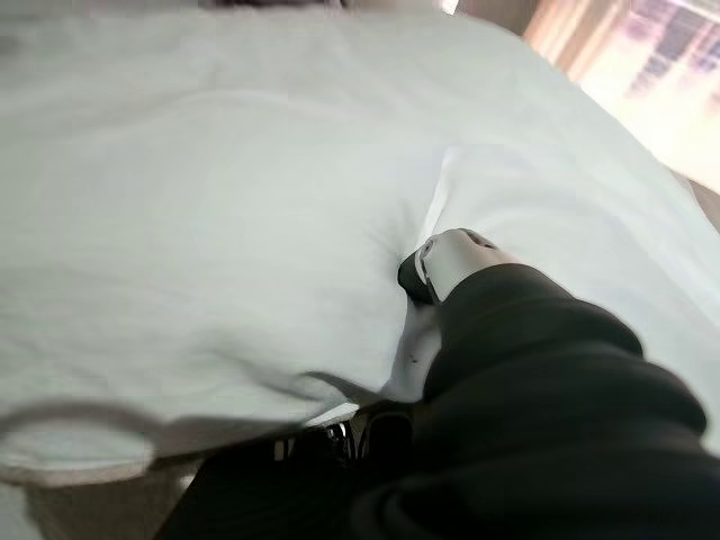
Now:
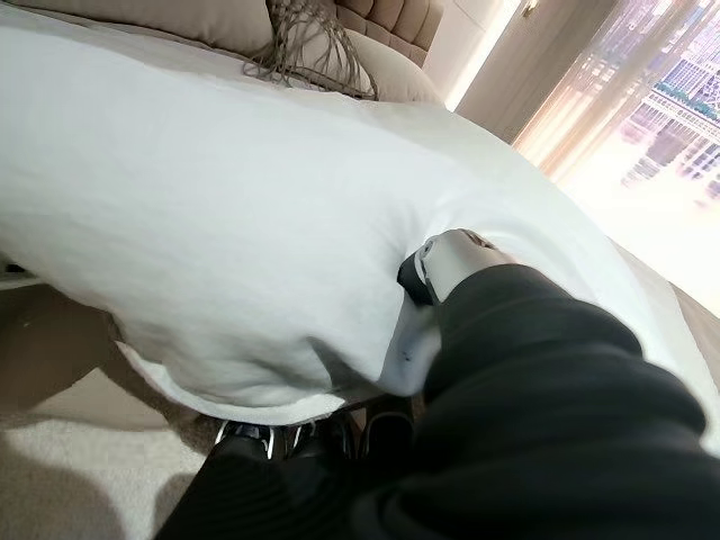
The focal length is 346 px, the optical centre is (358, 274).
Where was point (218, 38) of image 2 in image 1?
out of view
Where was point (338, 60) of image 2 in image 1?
out of view
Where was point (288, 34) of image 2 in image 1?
out of view
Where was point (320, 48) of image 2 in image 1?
out of view
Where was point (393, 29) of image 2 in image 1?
out of view
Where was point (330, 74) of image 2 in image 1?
out of view
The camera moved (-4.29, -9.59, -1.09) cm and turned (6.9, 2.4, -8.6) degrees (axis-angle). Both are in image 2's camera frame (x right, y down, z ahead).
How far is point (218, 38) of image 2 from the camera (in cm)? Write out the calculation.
Same point in image 1: out of view, so can't triangulate
Depth by eye ≈ 76.9 cm
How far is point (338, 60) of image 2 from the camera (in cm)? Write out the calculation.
Same point in image 1: out of view, so can't triangulate
Depth by eye ≈ 97.6 cm
